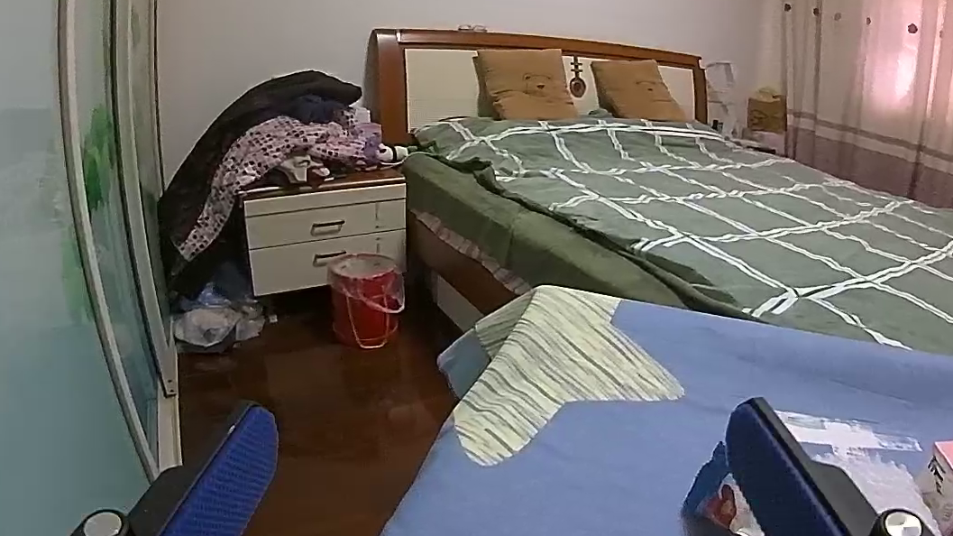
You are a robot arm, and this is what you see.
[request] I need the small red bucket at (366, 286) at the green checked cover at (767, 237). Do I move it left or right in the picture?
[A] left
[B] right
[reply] B
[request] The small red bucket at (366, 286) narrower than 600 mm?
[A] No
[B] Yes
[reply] B
